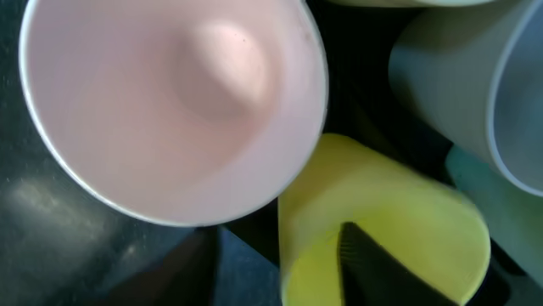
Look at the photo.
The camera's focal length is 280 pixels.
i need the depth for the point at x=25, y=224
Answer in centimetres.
16.7 cm
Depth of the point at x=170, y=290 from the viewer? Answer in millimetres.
65 mm
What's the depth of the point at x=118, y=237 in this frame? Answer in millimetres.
175 mm
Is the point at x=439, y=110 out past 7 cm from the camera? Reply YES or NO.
YES
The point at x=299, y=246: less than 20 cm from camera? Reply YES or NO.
YES
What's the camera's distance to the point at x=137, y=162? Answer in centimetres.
8.6 cm
